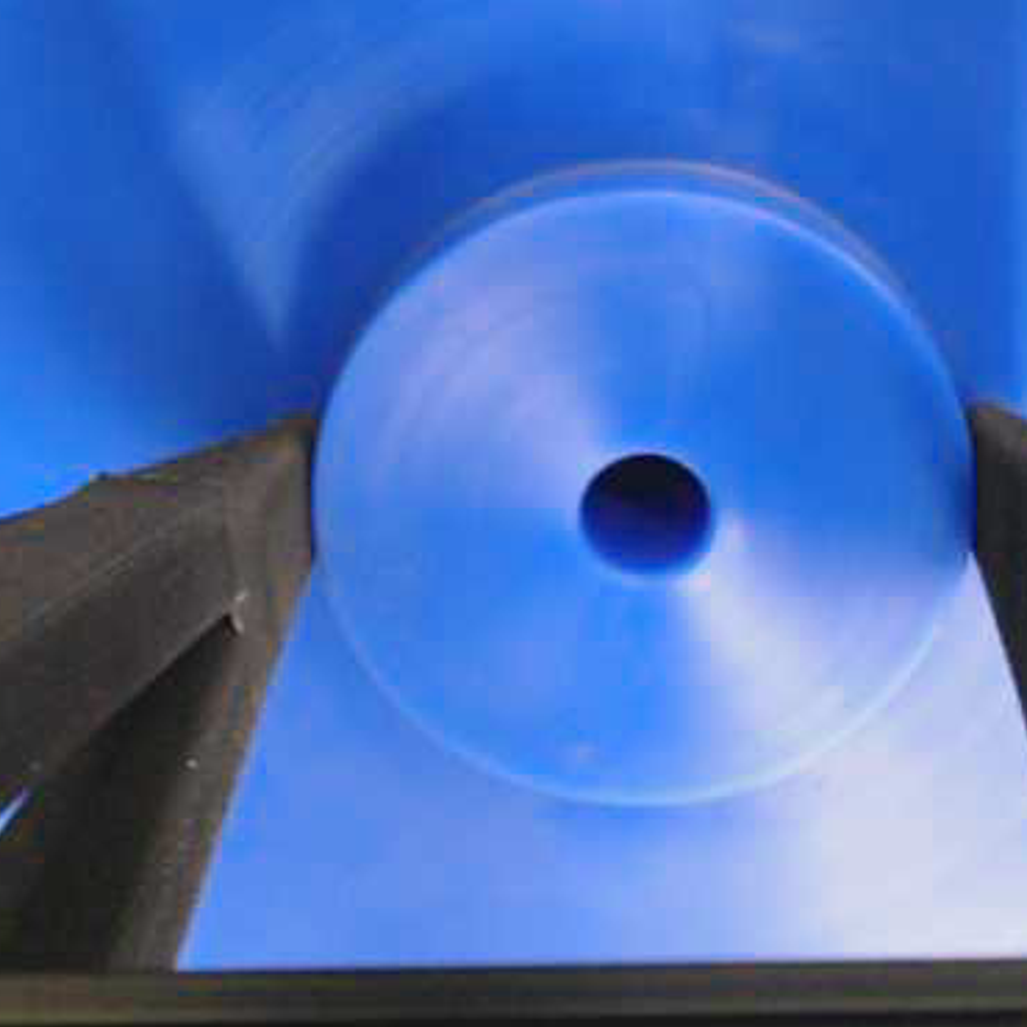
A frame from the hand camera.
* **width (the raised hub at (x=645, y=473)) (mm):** 58
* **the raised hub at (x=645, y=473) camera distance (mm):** 168
